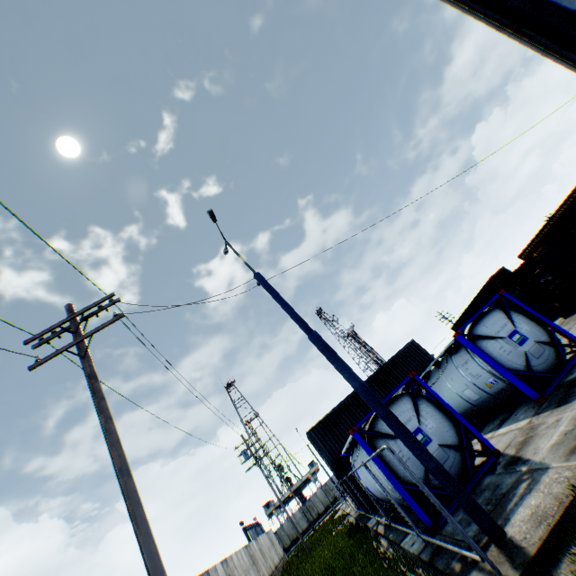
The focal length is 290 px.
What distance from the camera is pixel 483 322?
35.1 feet

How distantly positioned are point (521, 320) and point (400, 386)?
211 inches

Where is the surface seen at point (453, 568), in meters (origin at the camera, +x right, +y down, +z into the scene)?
(3.08, 5.24, 5.38)

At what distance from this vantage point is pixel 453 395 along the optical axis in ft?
41.4

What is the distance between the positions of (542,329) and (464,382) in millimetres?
3286

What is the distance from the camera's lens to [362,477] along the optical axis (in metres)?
12.2

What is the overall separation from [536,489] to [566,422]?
7.16 feet

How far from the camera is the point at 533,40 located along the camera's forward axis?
23.3 ft

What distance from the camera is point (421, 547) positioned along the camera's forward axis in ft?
23.7

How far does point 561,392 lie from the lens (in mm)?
8211

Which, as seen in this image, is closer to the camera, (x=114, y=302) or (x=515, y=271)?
(x=114, y=302)

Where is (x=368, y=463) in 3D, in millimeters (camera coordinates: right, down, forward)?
(2694, 5855, 9633)

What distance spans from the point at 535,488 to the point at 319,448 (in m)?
18.0

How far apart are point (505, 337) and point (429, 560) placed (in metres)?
7.29

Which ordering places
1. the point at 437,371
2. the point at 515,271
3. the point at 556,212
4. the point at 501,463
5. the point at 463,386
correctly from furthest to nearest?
the point at 515,271 → the point at 556,212 → the point at 437,371 → the point at 463,386 → the point at 501,463

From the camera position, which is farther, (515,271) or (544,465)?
(515,271)

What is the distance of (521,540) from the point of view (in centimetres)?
451

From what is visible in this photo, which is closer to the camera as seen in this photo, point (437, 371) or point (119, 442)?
point (119, 442)

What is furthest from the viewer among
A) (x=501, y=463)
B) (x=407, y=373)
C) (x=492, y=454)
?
(x=407, y=373)

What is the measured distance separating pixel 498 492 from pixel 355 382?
3886mm

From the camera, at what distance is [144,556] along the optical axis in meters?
4.71

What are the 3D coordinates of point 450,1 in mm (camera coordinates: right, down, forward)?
(4468, -7885, 7922)

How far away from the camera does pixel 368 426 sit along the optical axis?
361 inches
